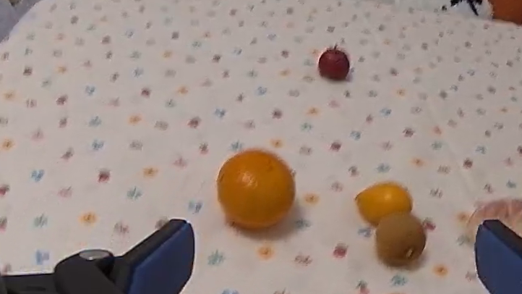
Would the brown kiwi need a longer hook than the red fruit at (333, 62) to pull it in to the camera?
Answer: no
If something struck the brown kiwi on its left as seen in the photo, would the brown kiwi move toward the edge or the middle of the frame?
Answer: the edge
